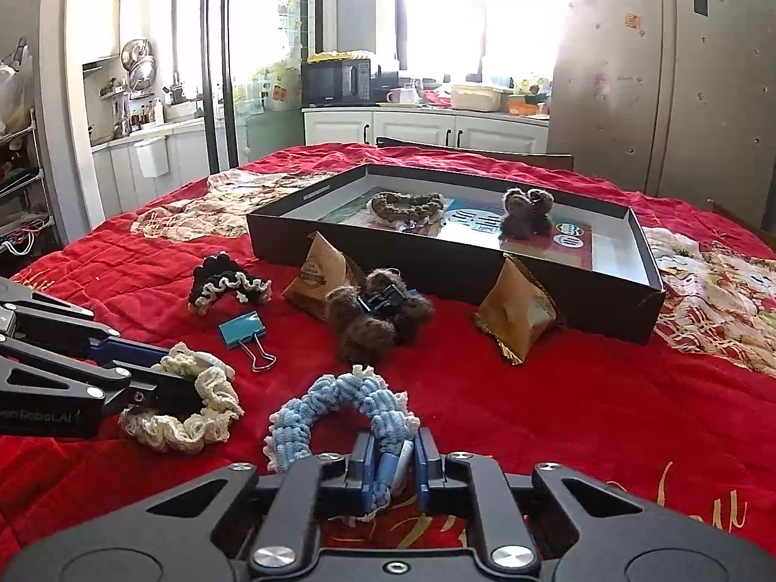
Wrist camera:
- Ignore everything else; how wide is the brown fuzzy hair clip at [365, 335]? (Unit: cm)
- That'd be about 5.2 cm.
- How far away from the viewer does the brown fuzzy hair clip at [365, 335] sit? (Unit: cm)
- It's about 20.6 cm away.
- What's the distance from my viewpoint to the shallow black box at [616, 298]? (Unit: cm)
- Around 22.4 cm.
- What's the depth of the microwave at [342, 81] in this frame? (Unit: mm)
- I'd say 1838 mm.
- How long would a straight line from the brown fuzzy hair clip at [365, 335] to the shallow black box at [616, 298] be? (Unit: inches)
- Around 6.1 in, point to point.
